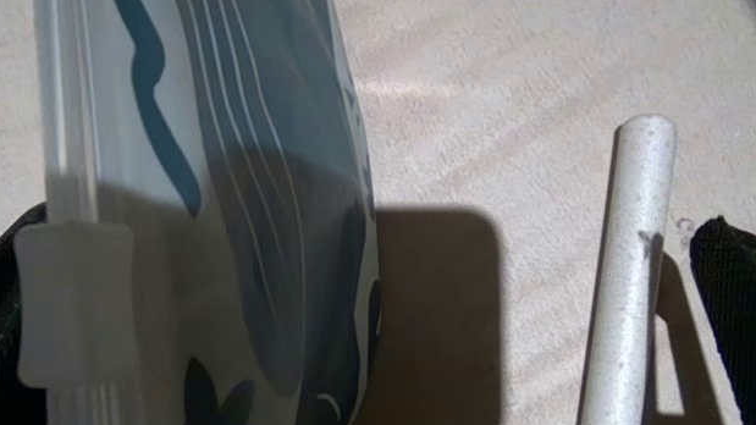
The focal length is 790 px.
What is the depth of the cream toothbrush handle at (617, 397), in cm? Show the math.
Real span ≈ 1.3 cm
Edges: (580, 393), (647, 401)
Apparent span = √((647 − 580)² + (401 − 393)²) = 67 px
Depth = focal length × real span ÷ apparent span = 790 × 1.3 ÷ 67 = 15.3 cm
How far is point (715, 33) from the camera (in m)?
0.158
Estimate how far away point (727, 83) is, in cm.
15.7
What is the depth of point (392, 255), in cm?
15.5
